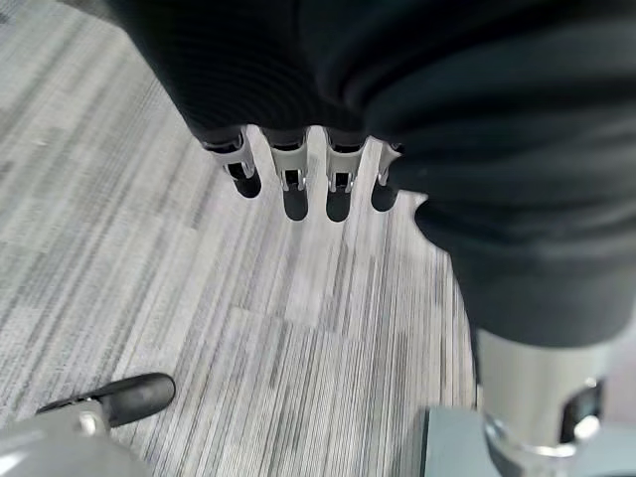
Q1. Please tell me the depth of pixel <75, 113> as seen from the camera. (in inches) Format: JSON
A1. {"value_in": 23.0}

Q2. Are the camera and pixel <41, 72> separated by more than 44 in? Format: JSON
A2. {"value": false}

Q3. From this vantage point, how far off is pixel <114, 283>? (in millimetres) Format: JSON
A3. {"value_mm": 538}

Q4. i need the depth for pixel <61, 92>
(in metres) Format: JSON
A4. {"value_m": 0.582}

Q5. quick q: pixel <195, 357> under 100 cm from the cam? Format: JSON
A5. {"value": true}

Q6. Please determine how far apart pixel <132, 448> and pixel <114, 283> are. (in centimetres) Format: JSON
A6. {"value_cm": 26.9}

